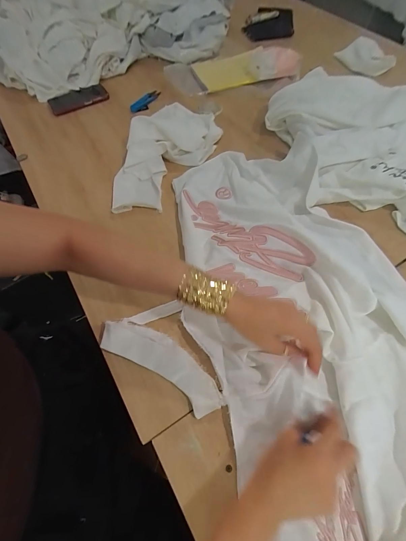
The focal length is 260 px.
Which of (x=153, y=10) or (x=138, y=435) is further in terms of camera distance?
(x=153, y=10)

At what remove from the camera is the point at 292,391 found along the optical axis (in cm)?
33.3

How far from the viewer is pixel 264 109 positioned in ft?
2.20

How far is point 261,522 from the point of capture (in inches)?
10.02

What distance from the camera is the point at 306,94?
1.941 ft

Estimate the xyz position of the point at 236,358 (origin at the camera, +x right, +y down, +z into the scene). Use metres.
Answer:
(0.048, 0.127, 0.378)

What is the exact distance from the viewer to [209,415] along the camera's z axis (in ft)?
1.19

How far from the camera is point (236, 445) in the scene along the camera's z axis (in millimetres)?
344

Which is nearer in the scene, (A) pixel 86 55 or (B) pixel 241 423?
(B) pixel 241 423

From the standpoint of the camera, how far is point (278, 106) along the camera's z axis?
595 mm

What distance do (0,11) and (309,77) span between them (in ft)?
3.06

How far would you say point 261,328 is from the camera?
1.036 ft

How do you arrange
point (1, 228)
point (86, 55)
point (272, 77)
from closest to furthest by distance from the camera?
1. point (1, 228)
2. point (272, 77)
3. point (86, 55)

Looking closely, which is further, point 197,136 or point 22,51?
point 22,51

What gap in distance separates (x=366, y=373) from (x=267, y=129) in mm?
566

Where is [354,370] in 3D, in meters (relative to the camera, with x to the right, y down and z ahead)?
(0.207, 0.136, 0.356)

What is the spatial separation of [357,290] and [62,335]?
19.31 inches

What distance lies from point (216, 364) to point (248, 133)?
1.847 ft

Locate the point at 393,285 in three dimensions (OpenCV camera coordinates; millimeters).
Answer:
(318, 25, 437)

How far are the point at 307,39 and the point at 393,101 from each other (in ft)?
1.68

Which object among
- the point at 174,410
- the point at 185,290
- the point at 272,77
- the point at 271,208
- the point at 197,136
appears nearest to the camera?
the point at 185,290

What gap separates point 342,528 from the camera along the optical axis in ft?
0.99

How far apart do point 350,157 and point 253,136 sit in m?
0.23
